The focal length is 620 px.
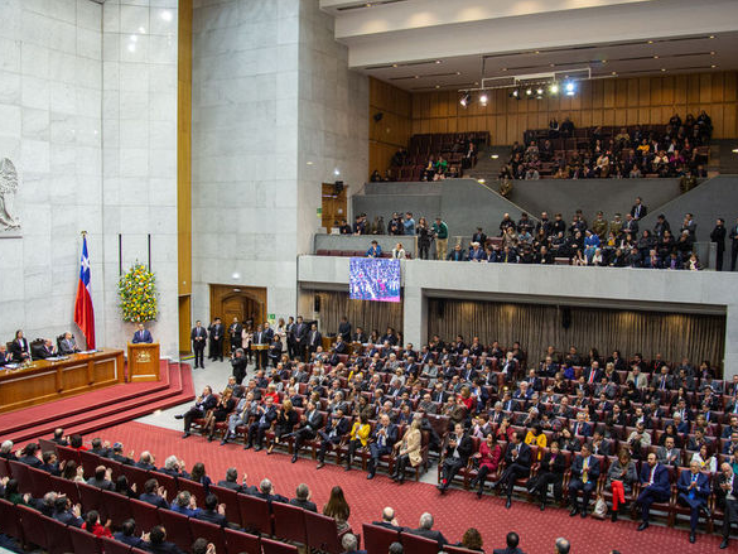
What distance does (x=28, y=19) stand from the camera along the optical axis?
1510cm

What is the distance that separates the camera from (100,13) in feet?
55.5

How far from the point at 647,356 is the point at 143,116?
1510 centimetres

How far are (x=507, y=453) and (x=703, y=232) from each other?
1125cm

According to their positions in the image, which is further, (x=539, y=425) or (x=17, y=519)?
(x=539, y=425)

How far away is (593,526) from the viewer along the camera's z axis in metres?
8.74

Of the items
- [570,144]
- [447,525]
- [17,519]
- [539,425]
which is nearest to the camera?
[17,519]

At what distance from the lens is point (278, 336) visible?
1762 cm

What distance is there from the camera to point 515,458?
9634mm

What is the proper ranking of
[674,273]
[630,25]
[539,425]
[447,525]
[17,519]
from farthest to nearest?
[630,25]
[674,273]
[539,425]
[447,525]
[17,519]

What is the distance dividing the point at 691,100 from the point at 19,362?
24.7 m

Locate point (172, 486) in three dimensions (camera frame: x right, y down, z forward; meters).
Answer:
(-2.56, 2.72, 8.09)

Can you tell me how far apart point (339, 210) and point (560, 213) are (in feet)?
24.3

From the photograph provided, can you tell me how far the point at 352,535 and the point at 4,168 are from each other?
13.0 m

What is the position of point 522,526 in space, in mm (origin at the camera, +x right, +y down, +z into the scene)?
(2153, 3491, 8733)

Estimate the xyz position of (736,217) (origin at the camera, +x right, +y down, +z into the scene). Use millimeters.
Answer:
(10141, -1642, 17096)

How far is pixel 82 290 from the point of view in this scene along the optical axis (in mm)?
16050

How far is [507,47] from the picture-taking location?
64.3 ft

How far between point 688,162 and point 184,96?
16686mm

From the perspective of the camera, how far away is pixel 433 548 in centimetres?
656

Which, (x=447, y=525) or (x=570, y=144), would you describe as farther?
(x=570, y=144)

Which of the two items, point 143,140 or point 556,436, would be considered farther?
point 143,140

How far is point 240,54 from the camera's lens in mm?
19230
